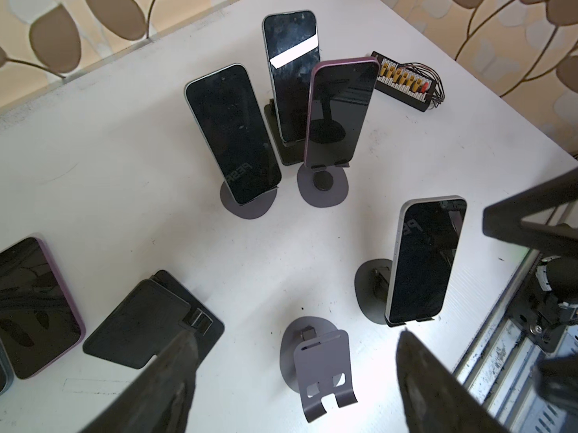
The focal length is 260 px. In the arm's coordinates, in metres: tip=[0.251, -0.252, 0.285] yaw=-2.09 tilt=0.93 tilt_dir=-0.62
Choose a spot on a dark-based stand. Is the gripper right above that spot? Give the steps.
Dark-based stand: at (370, 288)
Spot straight below the gripper: (270, 335)
Offset right in the picture: about 0.139 m
Offset up in the picture: about 0.057 m
Picture right, in the arm's axes = (cos(yaw), sin(yaw)) = (cos(-2.09), sin(-2.09)) = (-0.496, -0.868)
Picture up, in the arm's axes = (-sin(yaw), cos(yaw)) = (0.868, -0.496)
Move = offset right * picture right + offset up * picture up = 0.139 * (-0.496, -0.868) + 0.057 * (0.868, -0.496) = (-0.019, -0.149) m
Goal = tip + move = (0.251, -0.252) + (-0.019, -0.149) = (0.232, -0.401) m
Distance to move = sqrt((-0.019)^2 + (-0.149)^2) = 0.150 m
Lined up (within 0.02 m)? 0.150 >= 0.02, so no
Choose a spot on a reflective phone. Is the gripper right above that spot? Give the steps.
Reflective phone: at (290, 72)
Spot straight below the gripper: (270, 335)
Offset right in the picture: about 0.009 m
Offset up in the picture: about 0.293 m
Picture right, in the arm's axes = (cos(yaw), sin(yaw)) = (cos(-2.09), sin(-2.09)) = (-0.496, -0.868)
Picture up, in the arm's axes = (-sin(yaw), cos(yaw)) = (0.868, -0.496)
Move = offset right * picture right + offset up * picture up = 0.009 * (-0.496, -0.868) + 0.293 * (0.868, -0.496) = (0.250, -0.153) m
Goal = tip + move = (0.251, -0.252) + (0.250, -0.153) = (0.501, -0.405) m
Distance to move = sqrt(0.250^2 + (-0.153)^2) = 0.293 m
Lined up (within 0.02 m)? 0.293 >= 0.02, so no
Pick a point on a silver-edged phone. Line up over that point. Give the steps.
Silver-edged phone: at (426, 259)
Spot straight below the gripper: (270, 335)
Offset right in the picture: about 0.159 m
Offset up in the picture: about 0.070 m
Picture right, in the arm's axes = (cos(yaw), sin(yaw)) = (cos(-2.09), sin(-2.09)) = (-0.496, -0.868)
Picture up, in the arm's axes = (-sin(yaw), cos(yaw)) = (0.868, -0.496)
Move = offset right * picture right + offset up * picture up = 0.159 * (-0.496, -0.868) + 0.070 * (0.868, -0.496) = (-0.018, -0.173) m
Goal = tip + move = (0.251, -0.252) + (-0.018, -0.173) = (0.233, -0.425) m
Distance to move = sqrt((-0.018)^2 + (-0.173)^2) = 0.174 m
Lined up to begin with (within 0.02 m)? 0.174 >= 0.02, so no
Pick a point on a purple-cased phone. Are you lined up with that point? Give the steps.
Purple-cased phone: at (338, 112)
Spot straight below the gripper: (270, 335)
Offset right in the picture: about 0.062 m
Offset up in the picture: about 0.216 m
Picture right, in the arm's axes = (cos(yaw), sin(yaw)) = (cos(-2.09), sin(-2.09)) = (-0.496, -0.868)
Picture up, in the arm's axes = (-sin(yaw), cos(yaw)) = (0.868, -0.496)
Move = offset right * picture right + offset up * picture up = 0.062 * (-0.496, -0.868) + 0.216 * (0.868, -0.496) = (0.157, -0.161) m
Goal = tip + move = (0.251, -0.252) + (0.157, -0.161) = (0.408, -0.413) m
Distance to move = sqrt(0.157^2 + (-0.161)^2) = 0.225 m
Lined up (within 0.02 m)? 0.225 >= 0.02, so no
